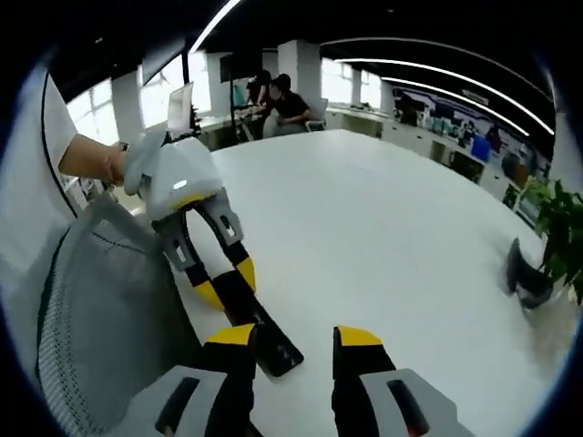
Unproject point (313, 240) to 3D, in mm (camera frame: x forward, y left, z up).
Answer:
(321, -36, -15)

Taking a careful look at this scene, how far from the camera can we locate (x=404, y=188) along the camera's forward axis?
1.582 ft

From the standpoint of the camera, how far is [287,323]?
21.2 cm

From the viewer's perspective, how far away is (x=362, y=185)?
481 mm

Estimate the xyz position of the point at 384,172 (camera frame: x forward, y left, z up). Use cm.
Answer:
(56.2, -30.5, 19.7)

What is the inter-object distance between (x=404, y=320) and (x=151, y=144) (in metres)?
0.325

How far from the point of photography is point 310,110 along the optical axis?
5.539 feet

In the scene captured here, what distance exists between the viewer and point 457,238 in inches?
12.53

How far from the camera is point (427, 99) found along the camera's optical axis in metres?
2.625

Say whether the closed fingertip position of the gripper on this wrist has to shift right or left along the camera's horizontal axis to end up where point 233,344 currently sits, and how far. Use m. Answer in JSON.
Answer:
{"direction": "left", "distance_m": 0.040}

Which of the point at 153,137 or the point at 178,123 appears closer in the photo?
the point at 153,137

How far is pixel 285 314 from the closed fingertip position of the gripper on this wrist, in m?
0.106

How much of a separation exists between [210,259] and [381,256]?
276mm

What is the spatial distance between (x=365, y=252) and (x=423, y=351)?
0.598 feet

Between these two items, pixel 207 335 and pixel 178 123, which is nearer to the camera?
pixel 207 335

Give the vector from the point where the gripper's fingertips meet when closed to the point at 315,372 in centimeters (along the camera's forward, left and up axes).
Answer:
(3.6, -1.3, -9.4)

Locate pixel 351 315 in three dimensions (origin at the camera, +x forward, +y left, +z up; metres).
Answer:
(0.217, -0.073, -0.104)

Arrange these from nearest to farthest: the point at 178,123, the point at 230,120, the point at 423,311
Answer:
the point at 423,311 < the point at 178,123 < the point at 230,120

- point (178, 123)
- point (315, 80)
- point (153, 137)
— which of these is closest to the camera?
point (153, 137)

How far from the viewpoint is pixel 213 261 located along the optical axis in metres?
0.285

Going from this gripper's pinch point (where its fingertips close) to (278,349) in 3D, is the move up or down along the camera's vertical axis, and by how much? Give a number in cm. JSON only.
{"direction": "down", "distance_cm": 6.3}

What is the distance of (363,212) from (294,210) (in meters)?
0.143

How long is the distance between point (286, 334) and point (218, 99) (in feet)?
12.169

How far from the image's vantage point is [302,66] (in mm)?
2451

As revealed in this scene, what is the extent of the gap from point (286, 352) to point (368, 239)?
0.233 m

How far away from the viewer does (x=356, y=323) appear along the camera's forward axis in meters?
0.208

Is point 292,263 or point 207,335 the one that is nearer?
point 207,335
